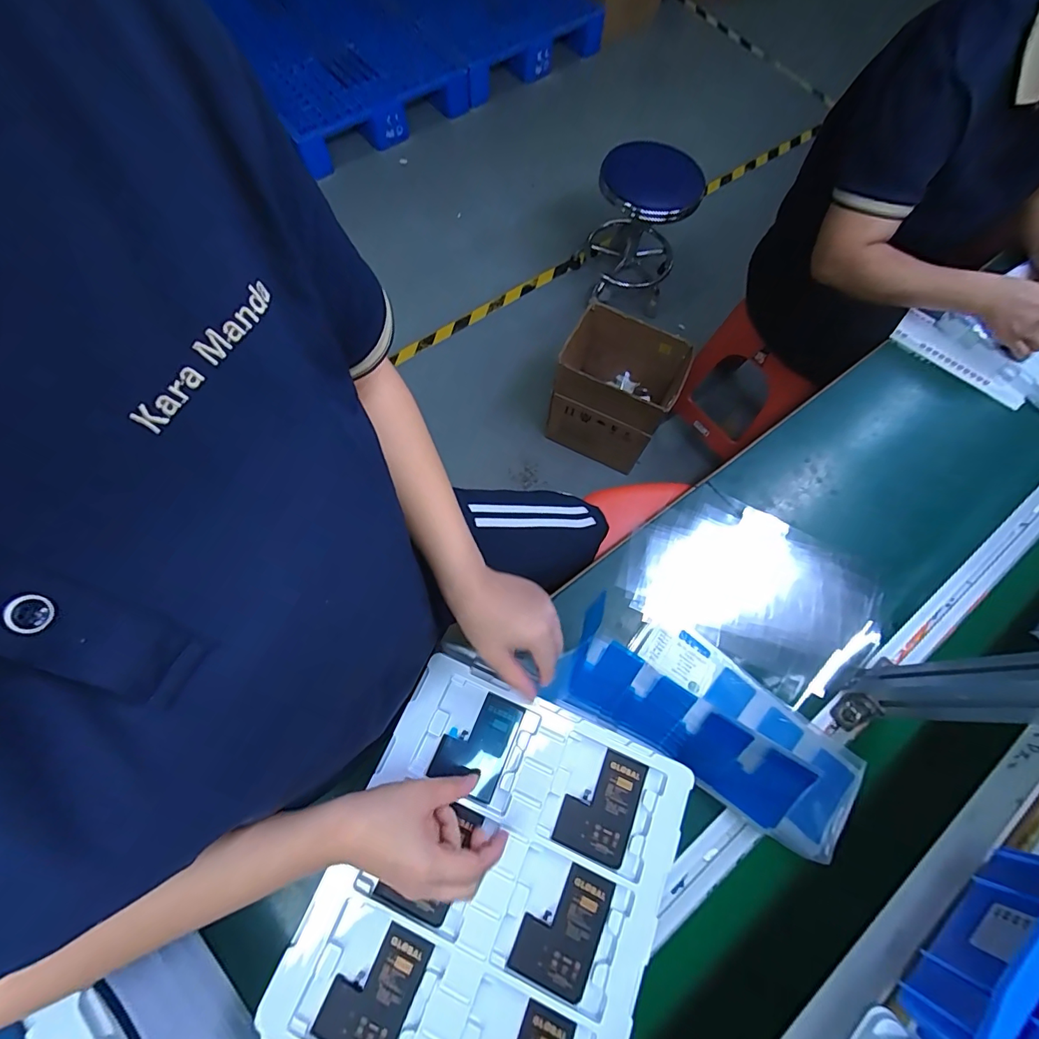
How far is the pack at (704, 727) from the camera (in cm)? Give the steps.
Edges: (579, 639), (850, 810)
True span ≈ 34.8 cm
Span in pixels = √((850 − 579)² + (810 − 639)²) = 320 px
Focal length ≈ 470 px
Distance = focal length × true span ÷ span in pixels = 470 × 34.8 ÷ 320 = 51.1 cm
